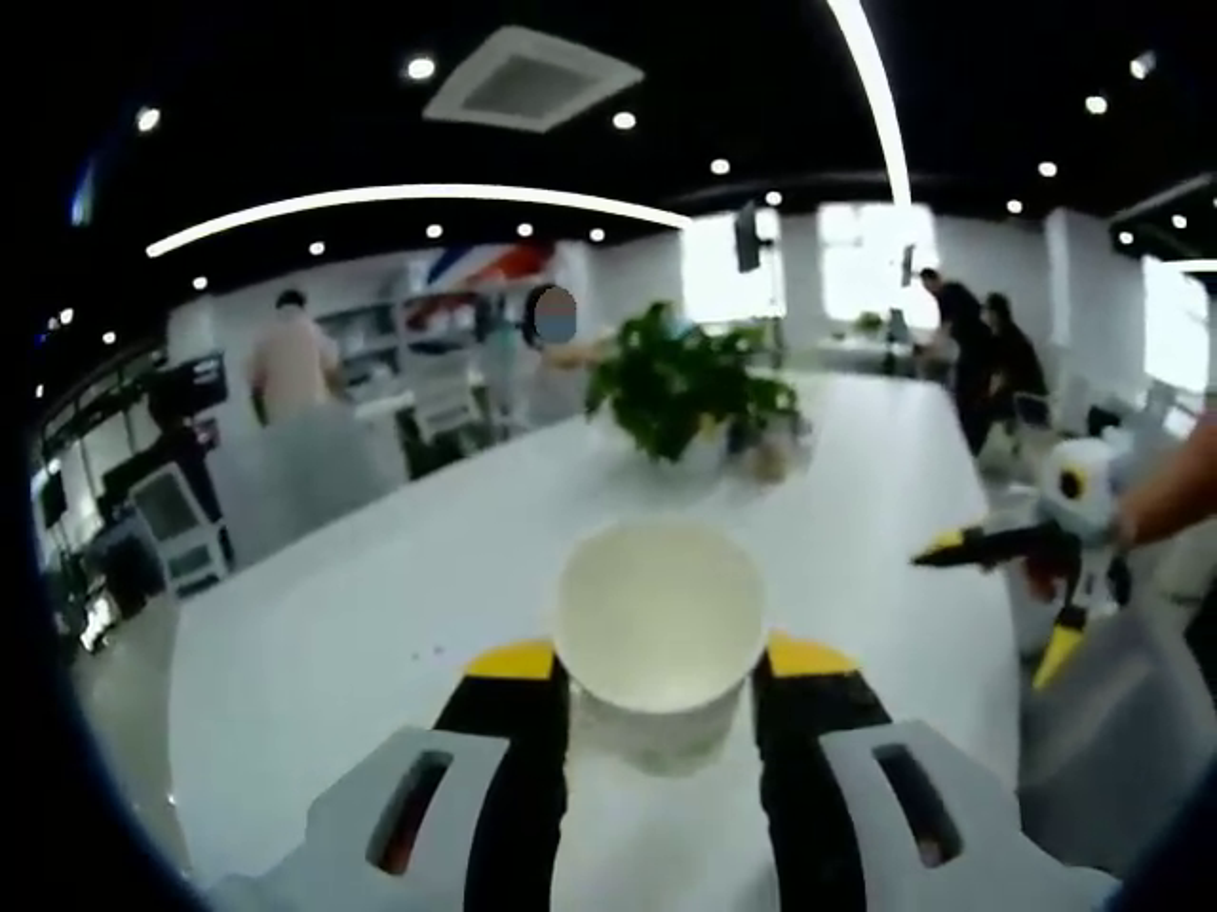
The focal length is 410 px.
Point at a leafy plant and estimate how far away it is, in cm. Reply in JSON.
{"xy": [670, 384], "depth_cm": 62.2}
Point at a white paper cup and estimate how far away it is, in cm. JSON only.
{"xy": [670, 578], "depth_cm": 12.1}
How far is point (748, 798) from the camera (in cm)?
22.3
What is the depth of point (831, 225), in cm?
438.2
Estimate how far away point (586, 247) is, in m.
6.249
